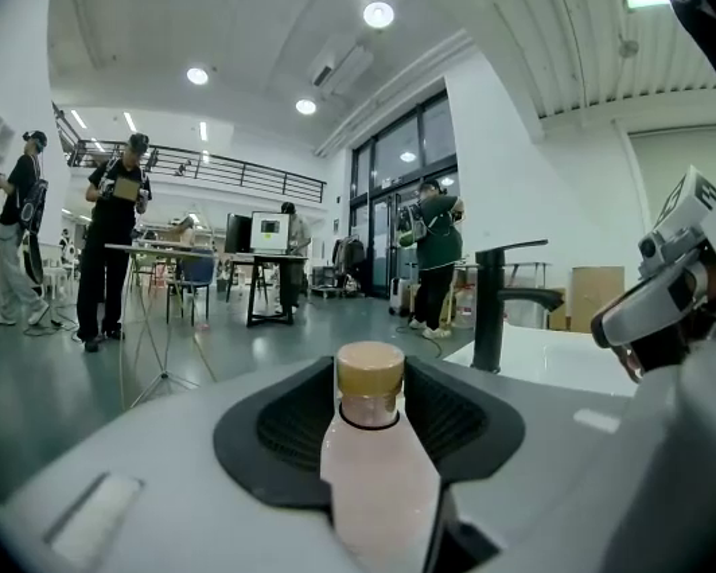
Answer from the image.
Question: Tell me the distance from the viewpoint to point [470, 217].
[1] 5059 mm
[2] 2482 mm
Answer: 2

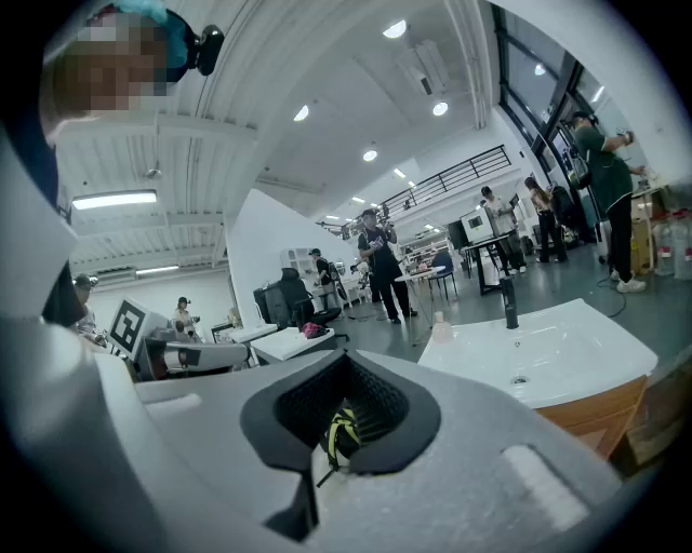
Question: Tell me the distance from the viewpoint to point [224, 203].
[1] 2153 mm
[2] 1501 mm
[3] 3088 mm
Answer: 1

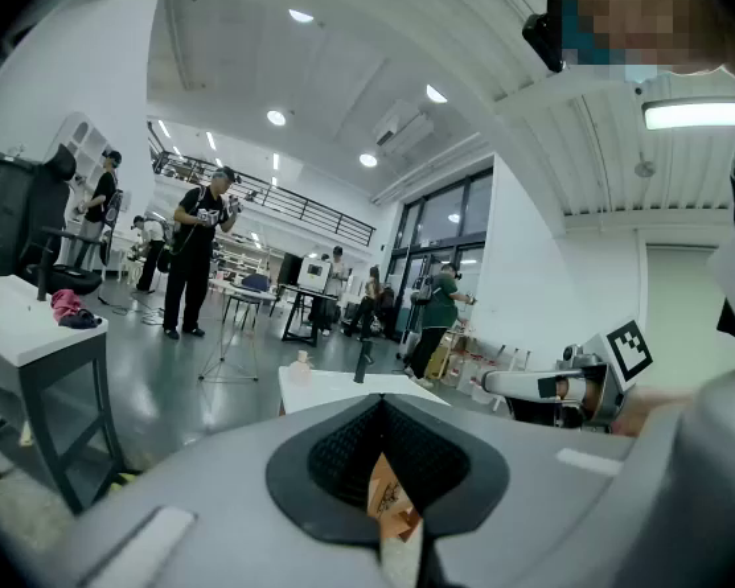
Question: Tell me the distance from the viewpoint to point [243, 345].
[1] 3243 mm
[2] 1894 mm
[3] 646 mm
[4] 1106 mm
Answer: 2

